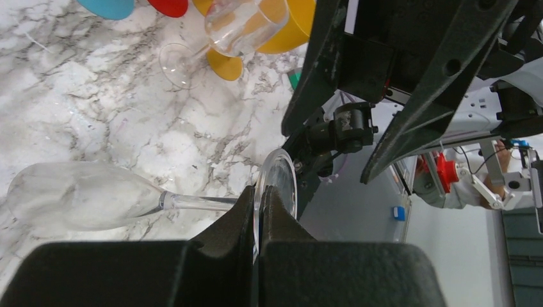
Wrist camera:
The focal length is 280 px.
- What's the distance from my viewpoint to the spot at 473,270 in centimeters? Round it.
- Estimated at 196 centimetres.
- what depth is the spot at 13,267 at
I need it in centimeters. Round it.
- About 24 centimetres.
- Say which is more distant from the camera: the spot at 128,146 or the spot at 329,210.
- The spot at 329,210 lies farther out.
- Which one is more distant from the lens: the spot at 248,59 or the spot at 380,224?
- It's the spot at 380,224.
